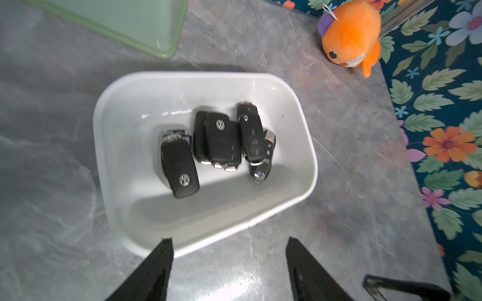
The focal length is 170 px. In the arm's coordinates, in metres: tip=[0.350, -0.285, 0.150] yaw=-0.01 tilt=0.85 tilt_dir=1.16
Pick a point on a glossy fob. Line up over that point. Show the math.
Glossy fob: at (265, 156)
Spot straight below the gripper: (199, 229)
Offset right in the picture ~ 0.100 m
Offset up in the picture ~ 0.088 m
Picture right, in the arm's axes = (cos(yaw), sin(yaw)) = (cos(-0.01), sin(-0.01)) = (1.000, -0.010)
Picture up, in the arm's axes = (-sin(yaw), cos(yaw)) = (0.010, 1.000)
Move = offset right * picture right + offset up * picture up = 0.100 * (1.000, -0.010) + 0.088 * (0.010, 1.000) = (0.101, 0.087) m
Target = tip + move = (0.350, -0.285) + (0.101, 0.087) = (0.451, -0.198) m
Length of the move = sqrt(0.101**2 + 0.087**2) = 0.133 m
Lined up to begin with (within 0.02 m)? 0.133 >= 0.02, so no
